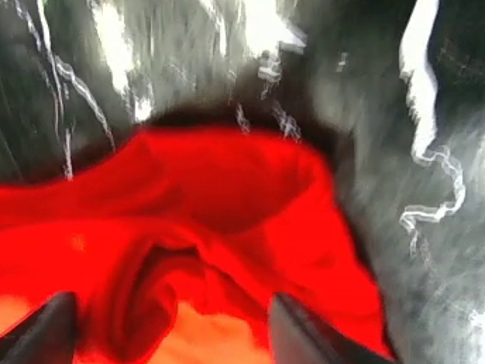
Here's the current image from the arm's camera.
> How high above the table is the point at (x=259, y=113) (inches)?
0.0 inches
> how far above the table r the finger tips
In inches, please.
2.3 inches
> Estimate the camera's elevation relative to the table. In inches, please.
5.7 inches
